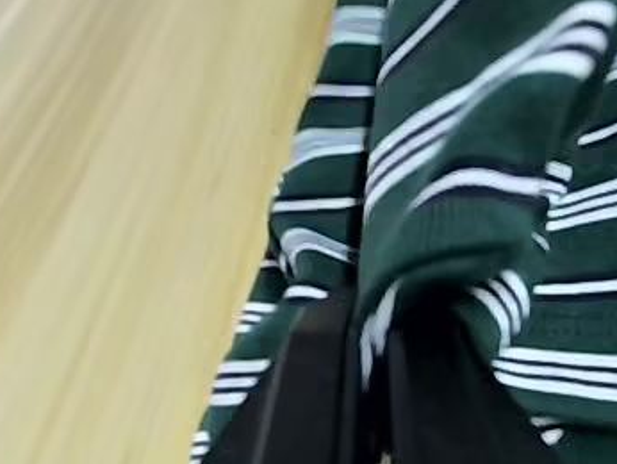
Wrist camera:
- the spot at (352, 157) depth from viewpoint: 16 cm
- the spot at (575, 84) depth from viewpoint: 10 cm
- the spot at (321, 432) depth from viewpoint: 6 cm
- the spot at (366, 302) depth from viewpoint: 8 cm
